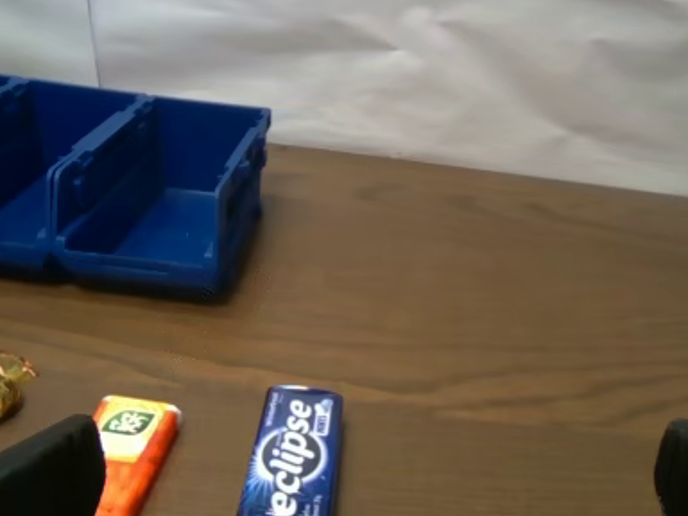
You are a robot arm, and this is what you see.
State whether the gripper appears to the left or right of the blue wrapper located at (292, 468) in the photo. right
Looking at this image, is the orange box located at (154, 425) placed to the right or the left of the blue wrapper? left
